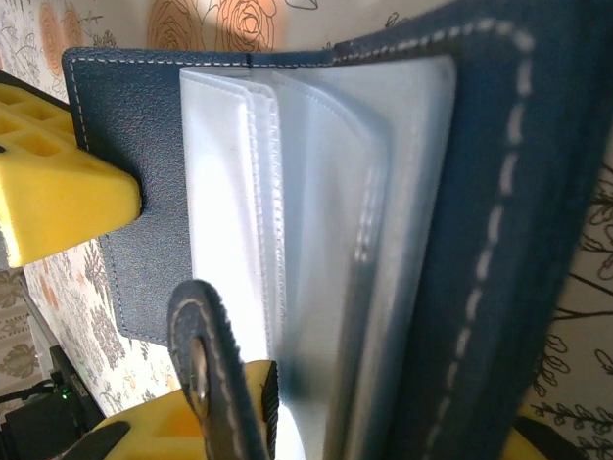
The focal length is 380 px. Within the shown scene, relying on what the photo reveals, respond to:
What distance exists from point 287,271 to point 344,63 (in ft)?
0.158

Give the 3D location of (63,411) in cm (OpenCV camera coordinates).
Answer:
(-25.1, 18.7, 39.2)

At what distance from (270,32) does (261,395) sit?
85mm

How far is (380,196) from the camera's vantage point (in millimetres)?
64

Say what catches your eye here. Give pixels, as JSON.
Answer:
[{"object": "sleeves", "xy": [318, 240]}]

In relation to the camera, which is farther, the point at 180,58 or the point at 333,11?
the point at 180,58

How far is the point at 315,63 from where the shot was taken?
8.6 centimetres

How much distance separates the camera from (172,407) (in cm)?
6.8

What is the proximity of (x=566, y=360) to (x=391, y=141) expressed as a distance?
0.157 ft

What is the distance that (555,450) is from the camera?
0.176 ft

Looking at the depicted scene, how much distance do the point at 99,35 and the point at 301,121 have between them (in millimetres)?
148

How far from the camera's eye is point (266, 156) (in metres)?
0.087

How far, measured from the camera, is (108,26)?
16.5 centimetres

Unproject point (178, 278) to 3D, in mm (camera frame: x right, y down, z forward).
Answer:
(-42, 16, 127)

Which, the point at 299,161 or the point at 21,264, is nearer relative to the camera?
the point at 299,161

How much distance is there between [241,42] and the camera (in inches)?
4.14

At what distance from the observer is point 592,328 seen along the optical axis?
0.198 ft

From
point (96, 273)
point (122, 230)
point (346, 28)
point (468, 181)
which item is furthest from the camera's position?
point (96, 273)
